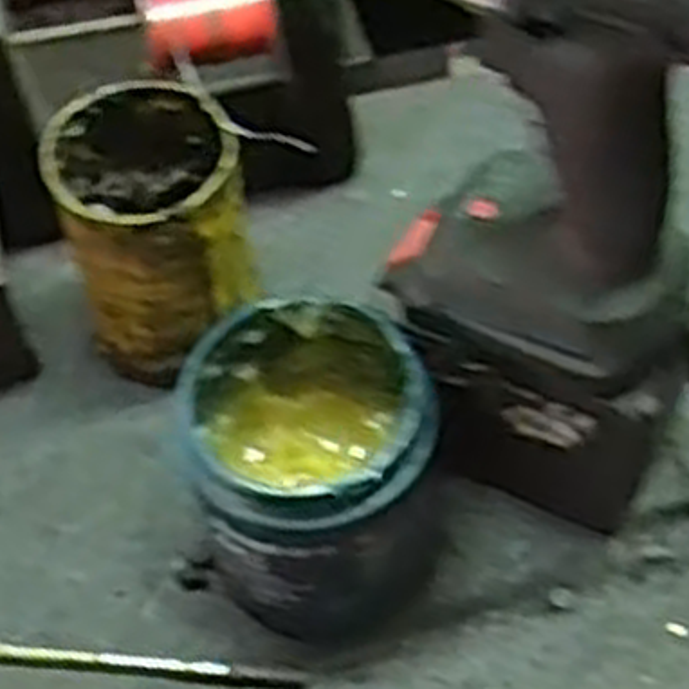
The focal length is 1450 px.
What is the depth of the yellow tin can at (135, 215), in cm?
60.4
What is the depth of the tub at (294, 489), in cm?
54.1
